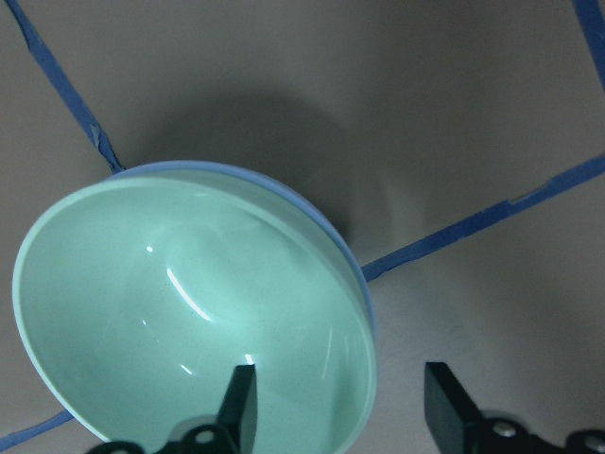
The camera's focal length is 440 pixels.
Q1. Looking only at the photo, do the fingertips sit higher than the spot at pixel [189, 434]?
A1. Yes.

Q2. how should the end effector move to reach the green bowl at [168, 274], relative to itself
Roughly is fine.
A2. Left 87 millimeters, up 23 millimeters and forward 81 millimeters.

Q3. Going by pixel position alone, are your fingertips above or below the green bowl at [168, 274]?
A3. Below.

